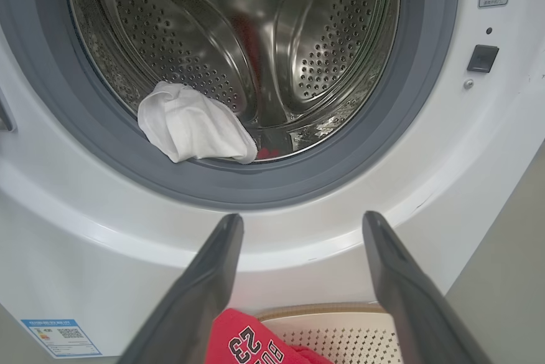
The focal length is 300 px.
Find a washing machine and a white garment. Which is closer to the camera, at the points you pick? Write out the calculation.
Washing machine: at (391, 64), depth ≈ 28.0 cm
White garment: at (190, 124), depth ≈ 33.4 cm
Comparison: 28.0 < 33.4
Closer: washing machine
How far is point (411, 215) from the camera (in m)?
0.34
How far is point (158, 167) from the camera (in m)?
0.31
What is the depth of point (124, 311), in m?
0.38
